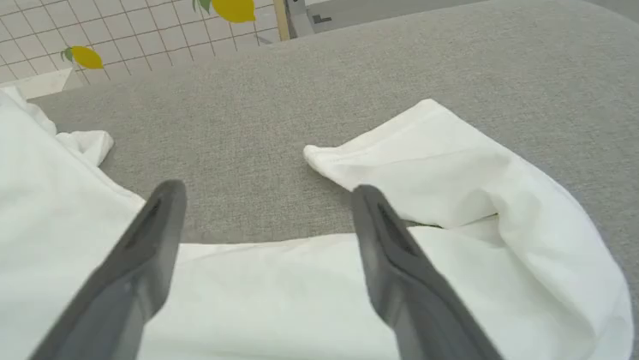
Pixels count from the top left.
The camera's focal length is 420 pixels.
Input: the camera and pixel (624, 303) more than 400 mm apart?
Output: no
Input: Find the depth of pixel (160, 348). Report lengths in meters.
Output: 0.186 m
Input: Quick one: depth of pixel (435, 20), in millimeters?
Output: 377 mm
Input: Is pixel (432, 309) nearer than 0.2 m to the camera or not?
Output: yes
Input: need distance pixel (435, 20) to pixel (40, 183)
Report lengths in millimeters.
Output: 334 mm
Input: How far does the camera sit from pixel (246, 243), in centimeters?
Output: 22.2 cm
